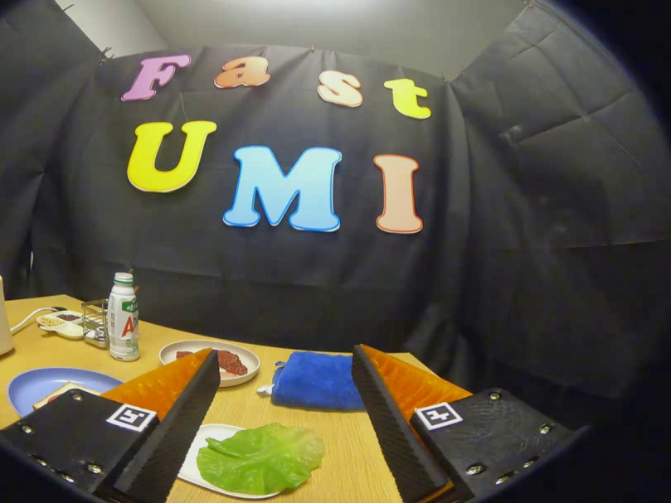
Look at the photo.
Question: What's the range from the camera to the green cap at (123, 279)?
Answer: 397 mm

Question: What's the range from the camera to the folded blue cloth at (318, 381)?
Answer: 392 mm

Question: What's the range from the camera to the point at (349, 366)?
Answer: 439 mm

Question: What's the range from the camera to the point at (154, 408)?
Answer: 66 mm

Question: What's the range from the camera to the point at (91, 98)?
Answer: 663 mm

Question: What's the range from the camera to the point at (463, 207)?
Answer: 975 mm

